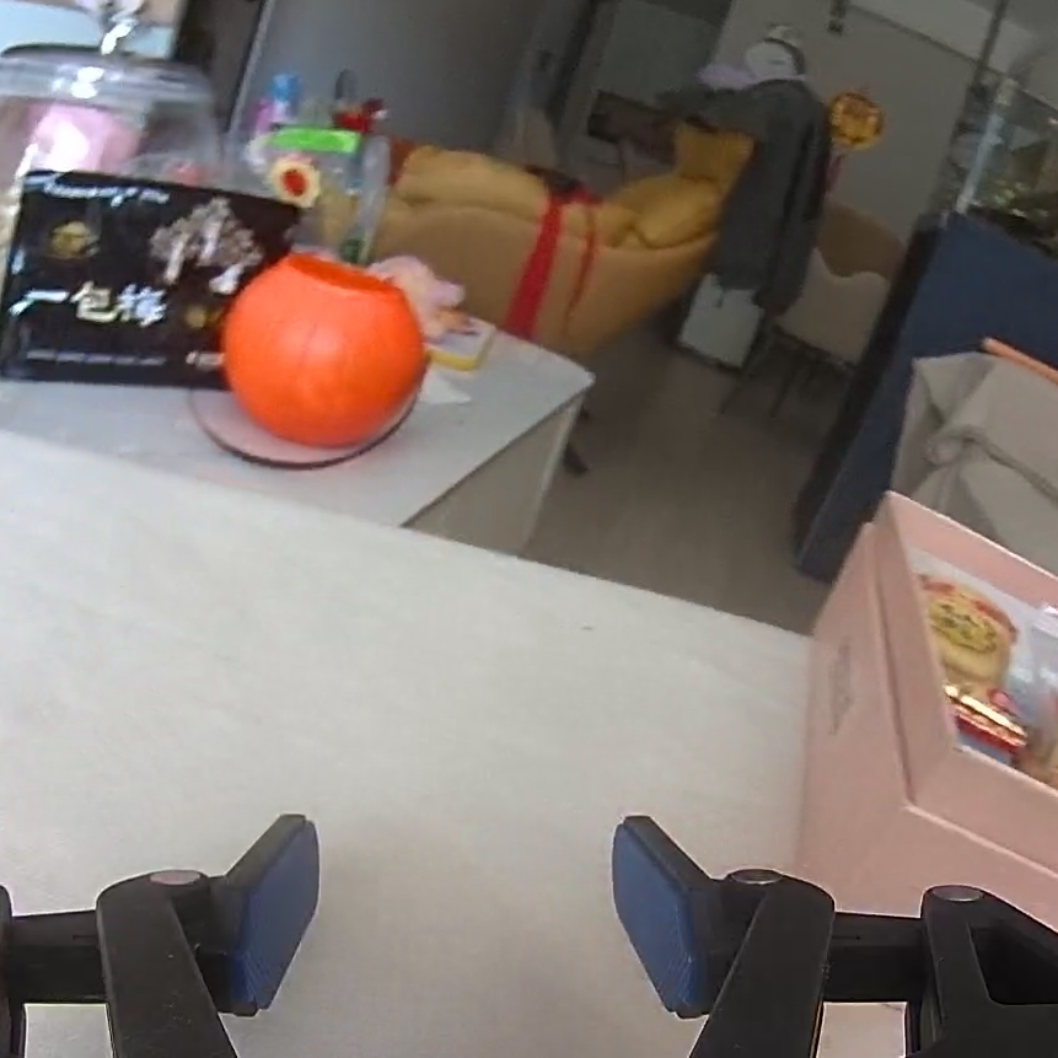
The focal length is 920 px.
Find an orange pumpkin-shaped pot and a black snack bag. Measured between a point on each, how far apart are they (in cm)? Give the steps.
Orange pumpkin-shaped pot: at (325, 356), depth ≈ 62.4 cm
Black snack bag: at (128, 283), depth ≈ 65.8 cm
Difference in the image plane ≈ 18.4 cm
Depth difference = 65.8 − 62.4 = 3.4 cm
Distance = √(difference in the image plane² + depth difference²) = √(18.4² + 3.4²) = 18.7 cm
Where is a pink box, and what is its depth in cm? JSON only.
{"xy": [927, 823], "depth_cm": 16.8}
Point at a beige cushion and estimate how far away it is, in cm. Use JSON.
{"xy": [91, 688], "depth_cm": 20.5}
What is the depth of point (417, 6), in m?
3.469
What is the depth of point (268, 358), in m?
0.631
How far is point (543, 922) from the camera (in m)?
0.187
